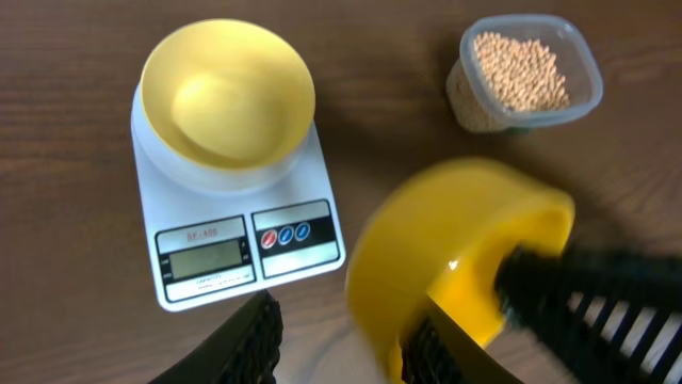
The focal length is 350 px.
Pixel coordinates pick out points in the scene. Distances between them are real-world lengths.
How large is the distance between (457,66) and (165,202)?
311mm

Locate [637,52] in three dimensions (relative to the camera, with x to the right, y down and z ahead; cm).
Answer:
(45.3, -21.5, 52.8)

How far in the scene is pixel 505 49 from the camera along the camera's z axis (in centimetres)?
36.8

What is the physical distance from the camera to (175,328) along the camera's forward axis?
268 mm

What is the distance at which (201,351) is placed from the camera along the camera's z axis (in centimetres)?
6.3

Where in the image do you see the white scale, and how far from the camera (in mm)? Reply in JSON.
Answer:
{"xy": [309, 192], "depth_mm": 303}

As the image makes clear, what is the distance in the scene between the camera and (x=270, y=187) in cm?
29.4

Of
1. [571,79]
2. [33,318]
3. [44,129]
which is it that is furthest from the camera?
[571,79]

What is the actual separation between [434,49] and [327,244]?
0.274m

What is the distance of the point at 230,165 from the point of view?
23.4 cm

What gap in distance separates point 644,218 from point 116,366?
587 mm

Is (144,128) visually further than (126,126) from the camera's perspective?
No

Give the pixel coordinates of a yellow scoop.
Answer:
[427, 245]

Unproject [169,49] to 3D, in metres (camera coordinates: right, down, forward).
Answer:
(-0.122, -0.100, 0.241)

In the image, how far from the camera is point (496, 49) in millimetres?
357

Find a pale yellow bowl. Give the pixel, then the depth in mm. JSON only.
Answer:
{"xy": [182, 64], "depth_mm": 256}

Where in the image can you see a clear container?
[467,107]

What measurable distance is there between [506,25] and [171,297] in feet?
1.324

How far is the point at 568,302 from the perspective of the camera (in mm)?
105

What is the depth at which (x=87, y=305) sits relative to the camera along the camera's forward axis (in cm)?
25.7

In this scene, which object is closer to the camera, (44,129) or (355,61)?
(44,129)
